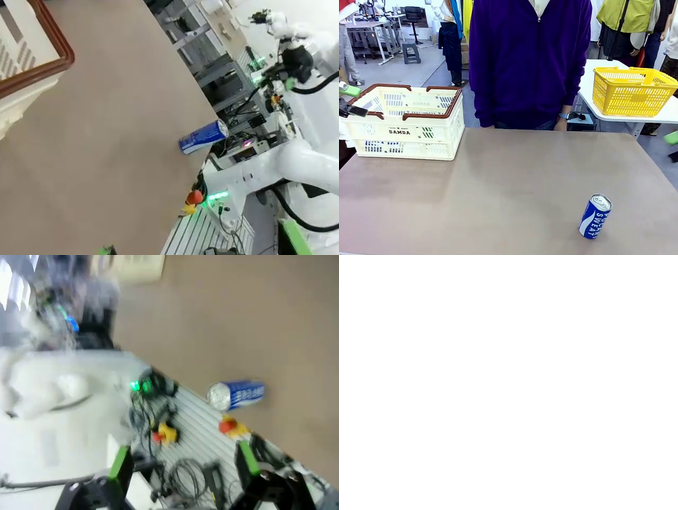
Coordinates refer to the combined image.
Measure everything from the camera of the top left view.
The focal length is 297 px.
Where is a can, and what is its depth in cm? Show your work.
Location: (203, 136)
Edge pixels: (180, 149), (226, 126)
Size in the image = sqrt((226 - 180)^2 + (149 - 126)^2) = 51 px
Physical size: about 14.0 cm
Distance = focal length * physical size / size in the image = 297 * 14.0 / 51 = 81.5 cm
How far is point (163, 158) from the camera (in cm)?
71.7
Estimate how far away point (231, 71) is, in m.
2.904
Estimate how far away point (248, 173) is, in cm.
98.4
